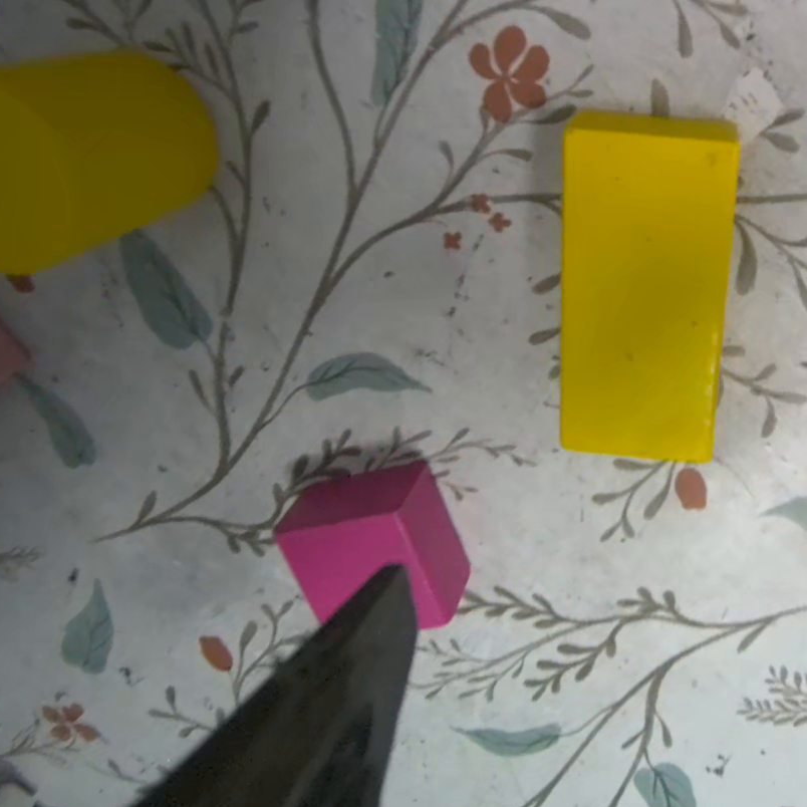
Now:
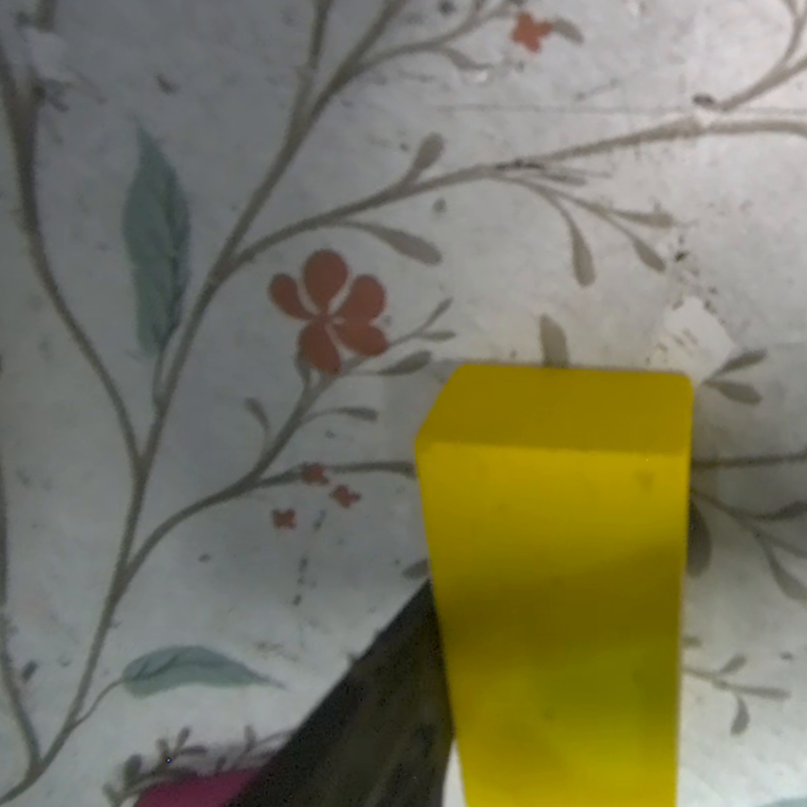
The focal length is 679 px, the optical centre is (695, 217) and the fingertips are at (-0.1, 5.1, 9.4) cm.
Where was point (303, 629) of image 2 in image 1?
[452, 338]
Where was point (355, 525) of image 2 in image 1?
[503, 246]
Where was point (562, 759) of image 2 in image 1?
[636, 395]
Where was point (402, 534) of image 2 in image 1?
[536, 255]
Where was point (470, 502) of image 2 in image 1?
[595, 174]
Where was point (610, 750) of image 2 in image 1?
[670, 385]
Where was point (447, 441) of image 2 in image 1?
[585, 129]
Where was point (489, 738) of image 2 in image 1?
[584, 379]
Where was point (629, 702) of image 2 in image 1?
[686, 343]
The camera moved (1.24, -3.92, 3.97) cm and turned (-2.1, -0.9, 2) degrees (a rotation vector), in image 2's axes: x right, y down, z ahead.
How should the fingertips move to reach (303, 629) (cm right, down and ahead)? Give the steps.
Match in image 1: (452, 338)
Lens distortion: small
With the camera's turn undone = (452, 338) rotated by (2.1, 0.9, -2) degrees = (469, 320)
Disparity in y = 320 − 629 = -309 px
Pixels from centre = 320 − 217 = 103 px
Depth = (focal length × move down − pixels from centre × move ahead) ÷ disparity = (679 × (-3.92) − 103 × 3.97) ÷ (-309) = (-2661.68 − 408.91) ÷ (-309) = -3070.59 ÷ (-309) = 9.9 cm
Right of the camera ≈ -5.8 cm
Down from the camera ≈ 5.7 cm
Offset = (right, down, depth) − fingertips = (-5.8, 5.7, 9.9) − (-0.1, 5.1, 9.4) = (-5.7, 0.6, 0.5) cm
Between the fingers? no
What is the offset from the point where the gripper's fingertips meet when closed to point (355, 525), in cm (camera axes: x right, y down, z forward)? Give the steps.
Match in image 1: (503, 246)
Lens distortion: small
With the camera's turn undone = (503, 246) rotated by (2.1, 0.9, -2) degrees = (515, 227)
Disparity in y = 227 − 525 = -298 px
Pixels from centre = 227 − 217 = 10 px
Depth = (focal length × move down − pixels from centre × move ahead) ÷ disparity = (679 × (-3.92) − 10 × 3.97) ÷ (-298) = (-2661.68 − 39.7) ÷ (-298) = -2701.38 ÷ (-298) = 9.1 cm
Right of the camera ≈ -4.6 cm
Down from the camera ≈ 3.9 cm
Offset = (right, down, depth) − fingertips = (-4.6, 3.9, 9.1) − (-0.1, 5.1, 9.4) = (-4.5, -1.2, -0.3) cm
Between the fingers? maybe
